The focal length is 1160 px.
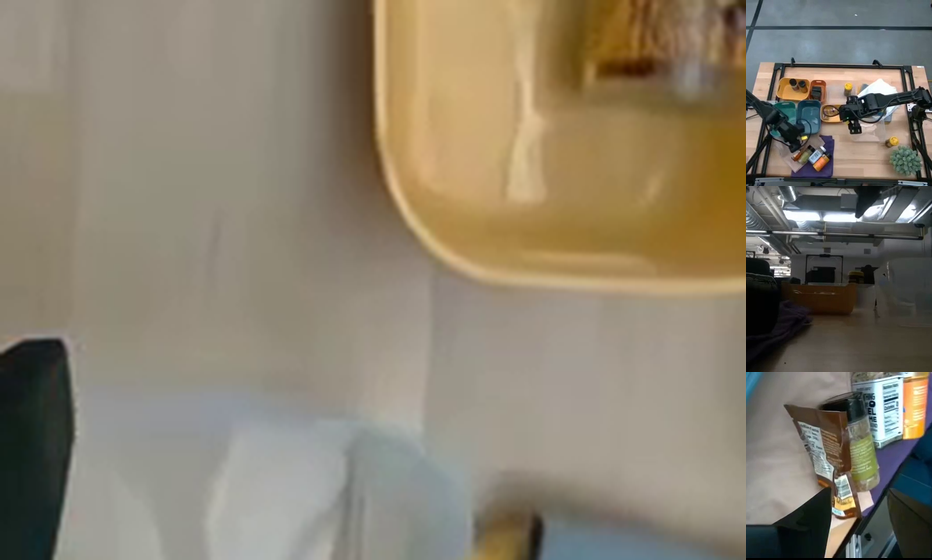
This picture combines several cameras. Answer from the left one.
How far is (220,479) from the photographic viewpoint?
30.3 cm

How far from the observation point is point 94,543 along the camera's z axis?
0.981ft

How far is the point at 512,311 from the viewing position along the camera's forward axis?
12.32 inches

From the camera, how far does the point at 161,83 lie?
0.293 metres

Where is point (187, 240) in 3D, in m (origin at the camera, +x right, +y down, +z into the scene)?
(-0.048, -0.010, 0.297)

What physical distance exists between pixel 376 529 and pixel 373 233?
7.8 cm

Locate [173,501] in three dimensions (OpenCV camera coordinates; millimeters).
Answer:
(-52, 57, 302)

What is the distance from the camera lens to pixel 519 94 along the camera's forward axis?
305 millimetres

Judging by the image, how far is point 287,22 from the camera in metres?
0.297

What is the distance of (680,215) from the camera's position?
30.9 centimetres

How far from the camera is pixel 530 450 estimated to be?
12.45 inches

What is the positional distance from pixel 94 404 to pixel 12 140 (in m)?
0.070

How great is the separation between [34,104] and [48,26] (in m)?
0.020

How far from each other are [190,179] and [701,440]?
15.5cm

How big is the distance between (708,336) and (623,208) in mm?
44

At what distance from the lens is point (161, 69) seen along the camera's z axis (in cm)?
29.2

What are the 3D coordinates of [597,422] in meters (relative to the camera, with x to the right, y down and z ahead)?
(0.060, 0.038, 0.319)

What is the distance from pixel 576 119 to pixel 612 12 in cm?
3.6
